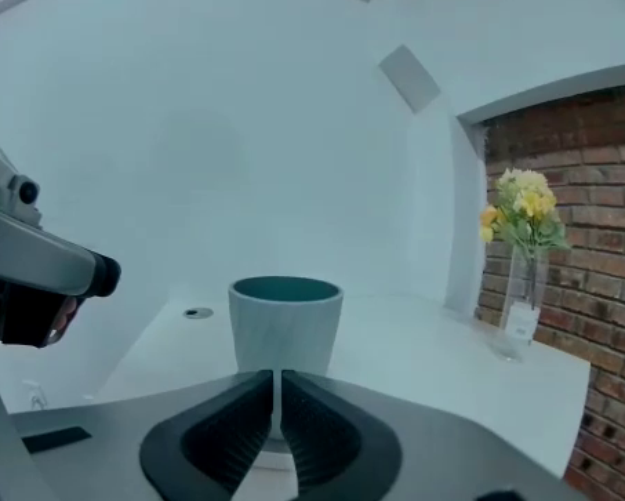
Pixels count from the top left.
### What is the distance between the camera and the point at 362,355? Answer in cm. Format: JSON
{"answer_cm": 30.5}

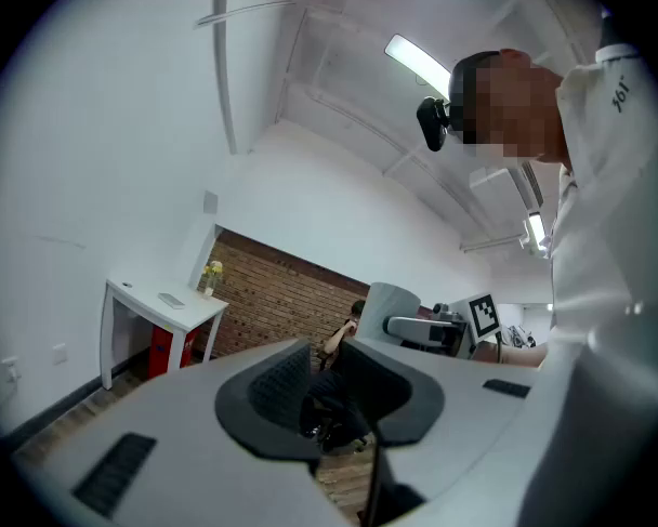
### What is the distance between the camera and the point at 346,118? Answer in cm. Format: JSON
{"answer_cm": 155.9}

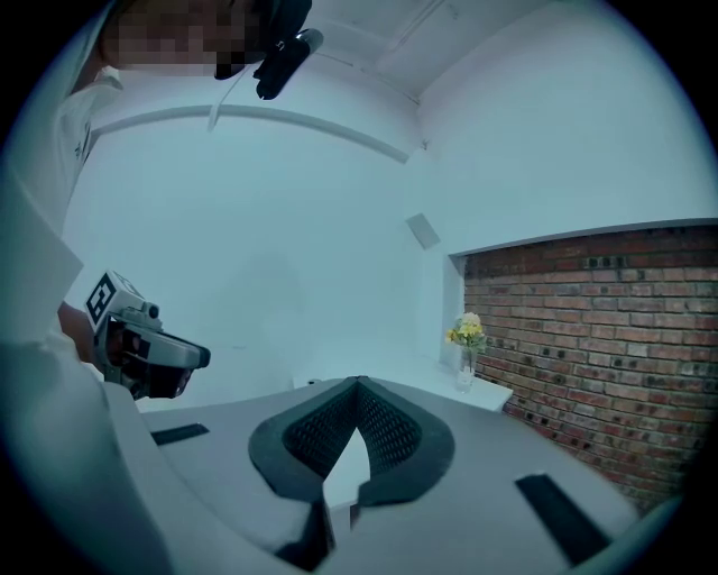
### What is the distance between the camera and the point at 349,227? Answer in cm. Format: JSON
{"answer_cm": 85.1}

